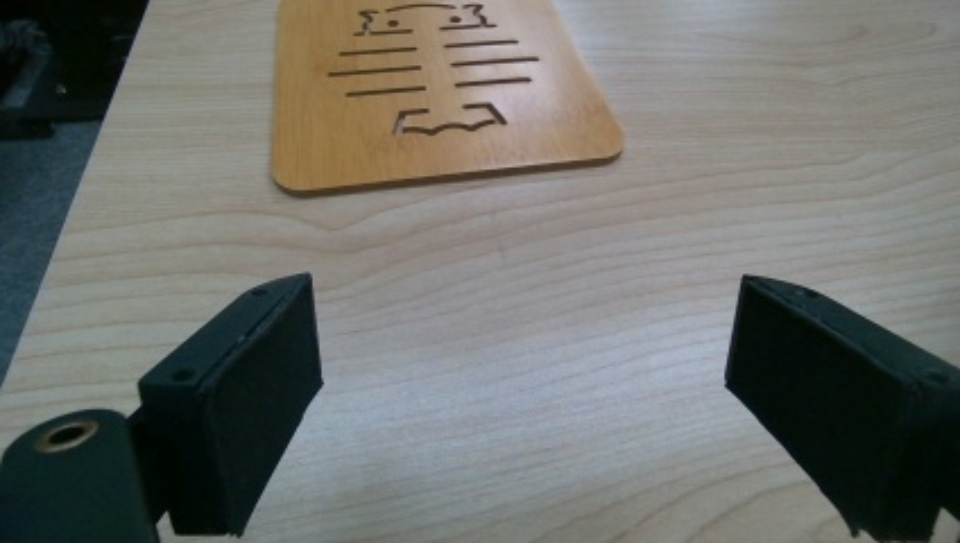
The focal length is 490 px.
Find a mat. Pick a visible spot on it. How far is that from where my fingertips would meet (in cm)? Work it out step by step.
Where the fingertips would meet: pixel (521, 304), depth ~ 11.4 cm
Mat: pixel (440, 93), depth ~ 21.2 cm
Ahead = object depth - fingertip depth = 21.2 - 11.4 = 9.8 cm
Right of the fingertips ~ -2.7 cm
Down from the fingertips ~ -8.4 cm
Distance = sqrt(ahead**2 + right**2 + down**2) = sqrt(9.8**2 + (-2.7)**2 + (-8.4)**2) = 13.2 cm
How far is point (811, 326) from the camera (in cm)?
7.6
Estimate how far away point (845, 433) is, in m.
0.070
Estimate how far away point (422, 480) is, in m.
0.130
